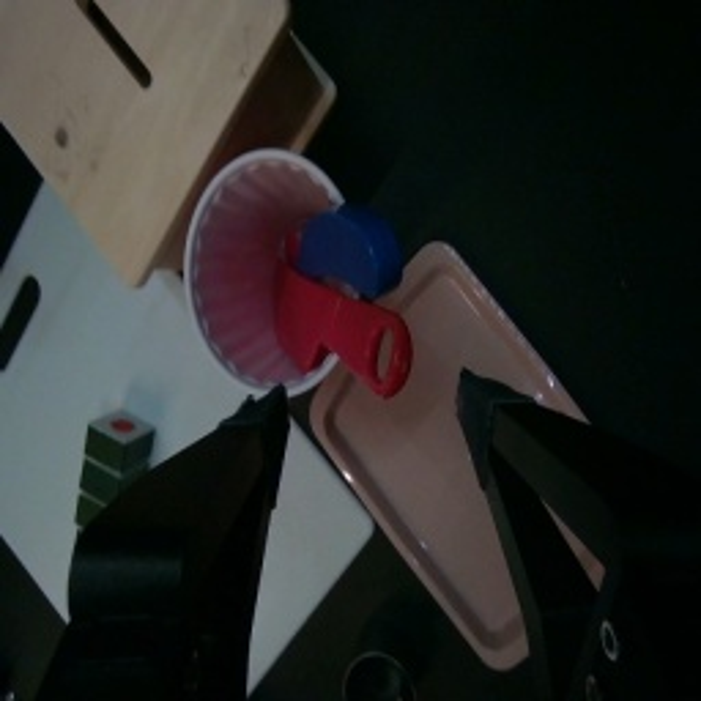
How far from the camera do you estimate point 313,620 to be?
0.35m

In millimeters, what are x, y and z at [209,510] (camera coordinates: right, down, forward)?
(-27, 22, 80)

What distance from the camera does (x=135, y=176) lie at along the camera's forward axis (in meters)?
0.24

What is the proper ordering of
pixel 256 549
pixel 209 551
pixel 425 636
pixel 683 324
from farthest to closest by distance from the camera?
1. pixel 425 636
2. pixel 683 324
3. pixel 256 549
4. pixel 209 551

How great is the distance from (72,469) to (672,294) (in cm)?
49.2

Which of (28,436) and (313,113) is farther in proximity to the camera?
(28,436)

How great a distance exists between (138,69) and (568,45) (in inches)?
11.01

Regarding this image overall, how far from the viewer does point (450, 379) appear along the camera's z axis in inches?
12.55

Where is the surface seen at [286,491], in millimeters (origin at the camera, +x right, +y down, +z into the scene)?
(-55, 85, 348)

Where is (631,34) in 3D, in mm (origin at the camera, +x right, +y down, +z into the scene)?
(185, -158, 283)

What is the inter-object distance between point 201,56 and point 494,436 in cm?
22.1

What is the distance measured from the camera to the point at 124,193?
0.811 ft

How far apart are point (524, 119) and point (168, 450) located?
34.1 centimetres

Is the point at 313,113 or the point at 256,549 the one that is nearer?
the point at 256,549

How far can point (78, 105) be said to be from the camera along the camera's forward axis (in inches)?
9.88

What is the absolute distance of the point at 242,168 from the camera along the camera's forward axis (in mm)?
232

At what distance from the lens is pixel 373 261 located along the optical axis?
0.18m

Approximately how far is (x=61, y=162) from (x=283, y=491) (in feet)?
0.75

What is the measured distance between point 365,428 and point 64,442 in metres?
0.28

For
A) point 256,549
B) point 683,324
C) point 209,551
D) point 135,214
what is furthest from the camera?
point 683,324

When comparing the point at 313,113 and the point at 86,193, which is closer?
the point at 86,193

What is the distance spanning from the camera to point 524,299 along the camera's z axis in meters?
0.31

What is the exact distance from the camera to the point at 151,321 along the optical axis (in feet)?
1.18
